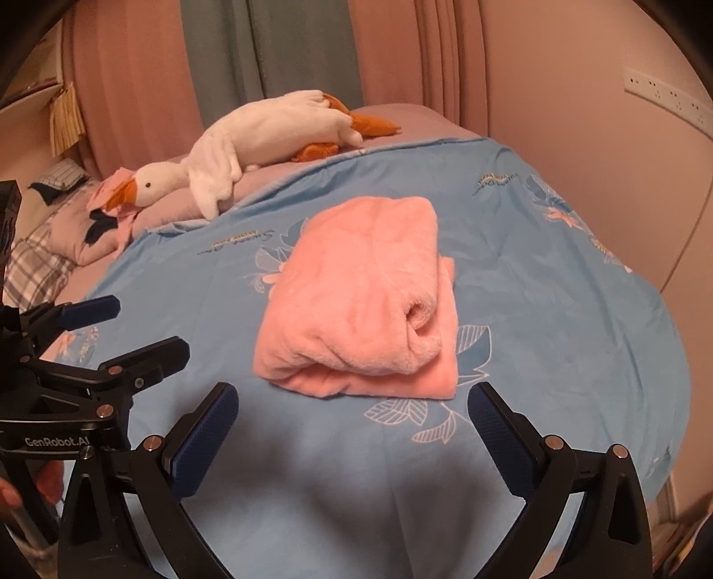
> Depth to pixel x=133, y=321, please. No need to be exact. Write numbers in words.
Thirty-seven centimetres
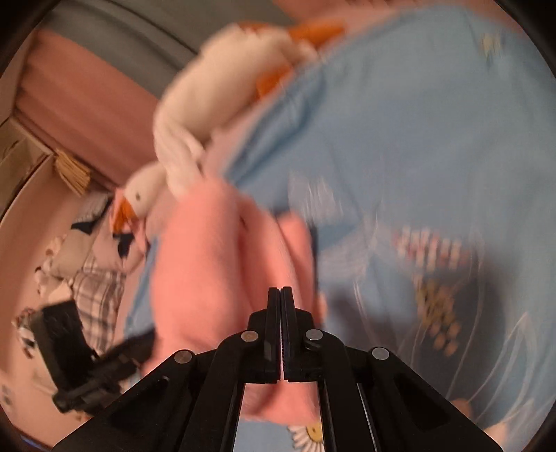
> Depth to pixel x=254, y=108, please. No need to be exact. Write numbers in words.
Thirty-nine centimetres
